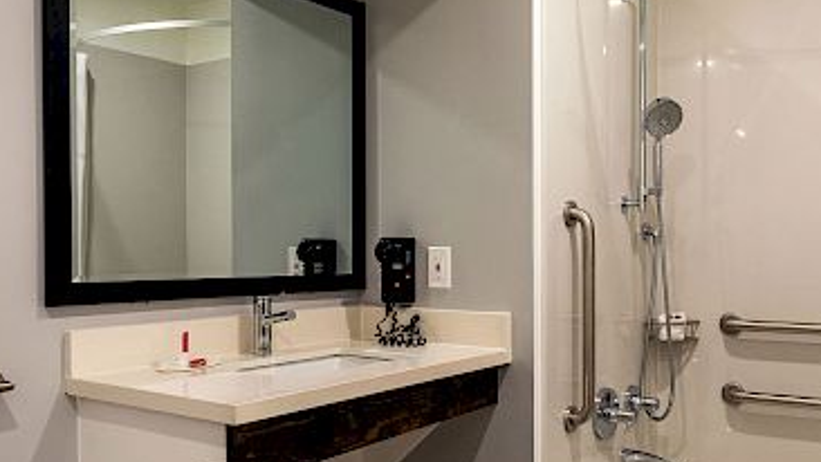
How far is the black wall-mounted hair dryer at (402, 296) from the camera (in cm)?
245.1
